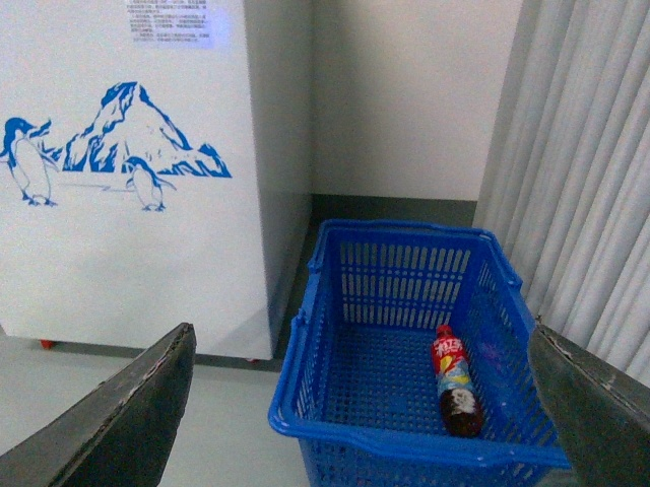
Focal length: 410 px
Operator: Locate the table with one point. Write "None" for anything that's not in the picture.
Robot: None
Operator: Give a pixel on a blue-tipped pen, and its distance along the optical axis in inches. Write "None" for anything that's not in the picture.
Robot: None
Operator: Find the drink. Give the pixel, then the depth in inches. Write "None" for anything that's not in the picture.
Robot: (x=454, y=379), 27 in
